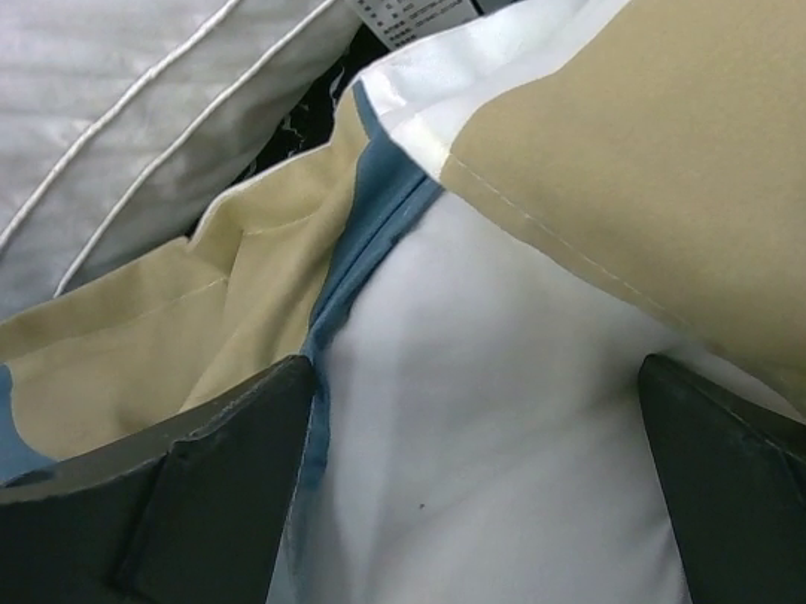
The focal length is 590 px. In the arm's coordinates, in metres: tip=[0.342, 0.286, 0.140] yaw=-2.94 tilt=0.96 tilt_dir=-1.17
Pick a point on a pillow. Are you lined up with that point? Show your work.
Pillow: at (157, 51)
Going straight down, the gripper lands at: (475, 371)
Offset right in the picture: about -0.119 m
Offset up in the picture: about 0.108 m
Picture right, in the arm's axes = (cos(yaw), sin(yaw)) = (cos(-2.94), sin(-2.94)) = (-0.980, -0.200)
Picture up, in the arm's axes = (-sin(yaw), cos(yaw)) = (0.200, -0.980)
Move = offset right * picture right + offset up * picture up = -0.119 * (-0.980, -0.200) + 0.108 * (0.200, -0.980) = (0.138, -0.082) m
New position = tip + move = (0.342, 0.286) + (0.138, -0.082) = (0.480, 0.204) m
Distance to move = sqrt(0.138^2 + (-0.082)^2) = 0.161 m
Lined up (within 0.02 m)? 0.161 >= 0.02, so no
